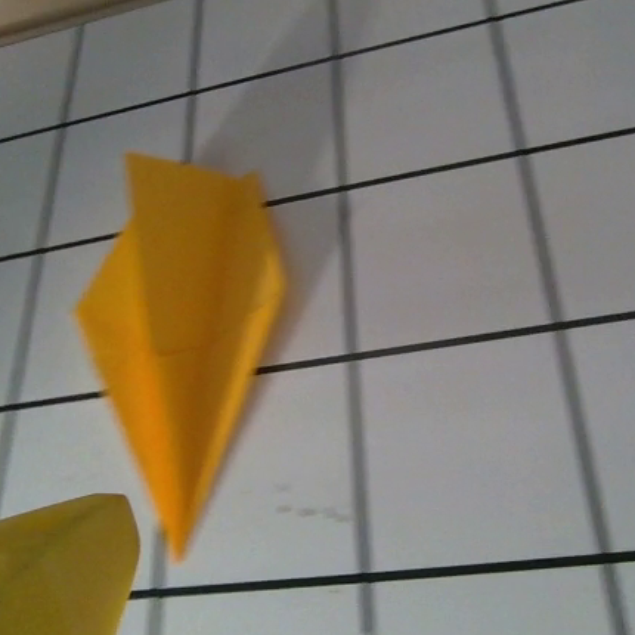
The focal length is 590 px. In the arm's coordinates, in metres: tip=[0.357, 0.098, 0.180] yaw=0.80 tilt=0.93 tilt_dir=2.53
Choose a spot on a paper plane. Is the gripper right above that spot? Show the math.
Paper plane: at (186, 331)
Where the gripper would land: (488, 561)
Offset right in the image ≈ -0.138 m
Offset up in the image ≈ 0.109 m
Image right, in the arm's axes = (cos(yaw), sin(yaw)) = (cos(0.80), sin(0.80)) = (0.697, 0.717)
Image up, in the arm's axes = (-sin(yaw), cos(yaw)) = (-0.717, 0.697)
Move = offset right · image right + offset up · image up = -0.138 · (0.697, 0.717) + 0.109 · (-0.717, 0.697) = (-0.174, -0.023) m
Target = tip + move = (0.357, 0.098) + (-0.174, -0.023) = (0.183, 0.075) m
Length of the move = √((-0.174)² + (-0.023)²) = 0.176 m
Lined up (within 0.02 m)? 0.176 ≥ 0.02, so no
